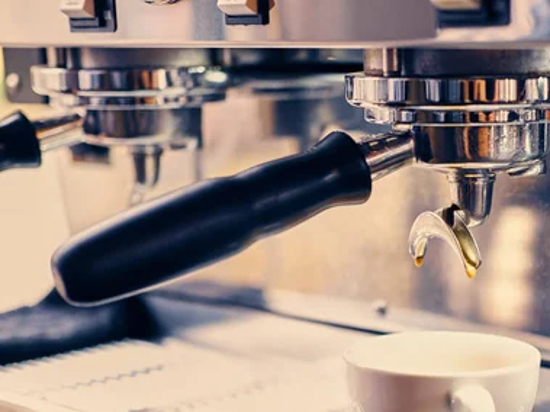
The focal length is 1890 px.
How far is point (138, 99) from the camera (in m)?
0.907
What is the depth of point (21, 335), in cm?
101.7
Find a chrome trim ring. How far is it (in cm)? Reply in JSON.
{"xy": [470, 99], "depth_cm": 71.0}
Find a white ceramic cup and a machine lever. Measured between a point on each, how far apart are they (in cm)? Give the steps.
White ceramic cup: at (441, 404), depth ≈ 75.3 cm
Machine lever: at (221, 216), depth ≈ 68.4 cm
Offset across the image ≈ 10.8 cm
Depth offset = 75.3 − 68.4 = 6.9 cm
Total distance = √(offset across the image² + depth offset²) = √(10.8² + 6.9²) = 12.8 cm
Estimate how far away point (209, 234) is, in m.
0.682
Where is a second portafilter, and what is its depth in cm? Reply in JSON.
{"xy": [349, 167], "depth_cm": 71.3}
